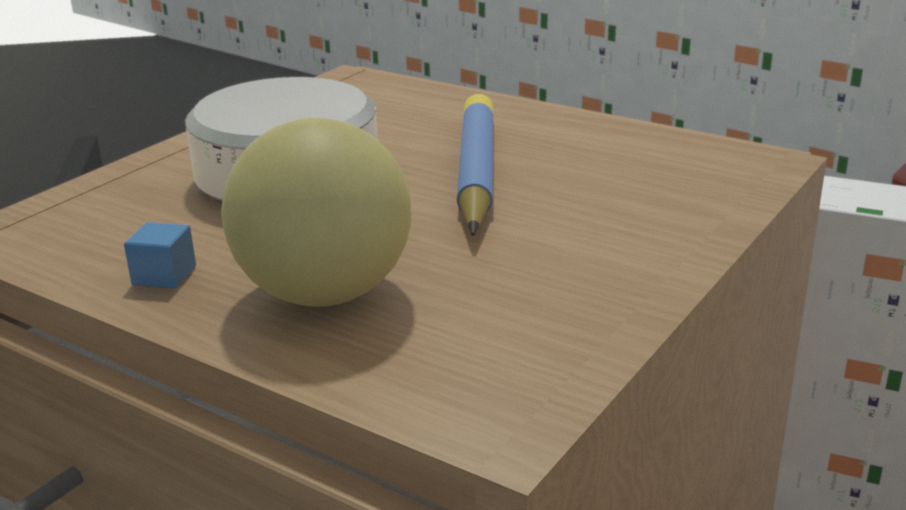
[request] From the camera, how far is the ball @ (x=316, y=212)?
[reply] roughly 33.9 centimetres
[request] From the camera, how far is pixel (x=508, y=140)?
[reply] roughly 51.9 centimetres
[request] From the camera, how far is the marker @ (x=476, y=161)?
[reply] roughly 45.7 centimetres
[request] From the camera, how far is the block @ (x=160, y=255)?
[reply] roughly 38.7 centimetres
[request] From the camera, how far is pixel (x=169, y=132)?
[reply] roughly 377.2 centimetres
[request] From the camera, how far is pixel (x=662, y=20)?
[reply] roughly 322.2 centimetres
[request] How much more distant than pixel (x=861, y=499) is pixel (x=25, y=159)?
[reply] roughly 284.5 centimetres
